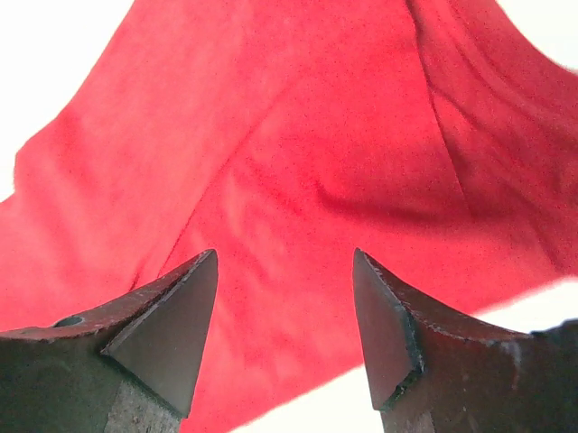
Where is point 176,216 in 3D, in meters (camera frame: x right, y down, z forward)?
(-0.075, 0.001, 0.222)

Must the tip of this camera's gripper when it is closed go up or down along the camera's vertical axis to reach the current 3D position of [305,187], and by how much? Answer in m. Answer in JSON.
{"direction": "up", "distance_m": 0.034}

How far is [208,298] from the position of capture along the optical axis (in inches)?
5.28

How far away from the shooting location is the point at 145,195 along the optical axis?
0.726 feet

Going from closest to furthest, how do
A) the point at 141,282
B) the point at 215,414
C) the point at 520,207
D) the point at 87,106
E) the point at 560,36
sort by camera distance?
the point at 560,36 → the point at 520,207 → the point at 87,106 → the point at 141,282 → the point at 215,414

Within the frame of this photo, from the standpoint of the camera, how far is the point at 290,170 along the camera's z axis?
19.6cm

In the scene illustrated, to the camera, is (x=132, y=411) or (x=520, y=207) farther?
(x=520, y=207)

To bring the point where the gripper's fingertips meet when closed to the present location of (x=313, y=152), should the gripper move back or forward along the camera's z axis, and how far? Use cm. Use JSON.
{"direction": "forward", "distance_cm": 4.1}

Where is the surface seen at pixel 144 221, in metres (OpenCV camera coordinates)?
(-0.098, 0.004, 0.228)

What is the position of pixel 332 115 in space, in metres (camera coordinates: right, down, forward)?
(0.019, -0.051, 0.183)

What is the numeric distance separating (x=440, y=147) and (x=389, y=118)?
29 millimetres

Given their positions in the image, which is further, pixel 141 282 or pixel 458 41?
pixel 141 282

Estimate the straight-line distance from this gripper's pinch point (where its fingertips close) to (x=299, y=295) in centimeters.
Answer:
8.2

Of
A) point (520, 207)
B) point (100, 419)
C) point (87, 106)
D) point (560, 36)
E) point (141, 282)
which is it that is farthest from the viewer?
point (141, 282)

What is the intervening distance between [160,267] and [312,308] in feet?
0.344

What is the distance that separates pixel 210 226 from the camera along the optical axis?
22.0cm

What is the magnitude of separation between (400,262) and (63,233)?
0.226m

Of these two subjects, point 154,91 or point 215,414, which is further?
point 215,414

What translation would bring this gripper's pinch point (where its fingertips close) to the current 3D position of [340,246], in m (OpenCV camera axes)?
(0.031, 0.000, 0.058)

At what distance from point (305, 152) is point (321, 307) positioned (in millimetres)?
98

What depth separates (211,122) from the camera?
0.647ft

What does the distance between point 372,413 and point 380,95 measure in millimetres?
210

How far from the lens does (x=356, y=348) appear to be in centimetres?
22.9

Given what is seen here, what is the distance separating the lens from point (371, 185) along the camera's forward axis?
0.191 m

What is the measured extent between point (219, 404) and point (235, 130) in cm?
20.8

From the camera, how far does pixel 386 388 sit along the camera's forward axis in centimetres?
9.2

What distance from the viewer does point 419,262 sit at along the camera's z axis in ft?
0.659
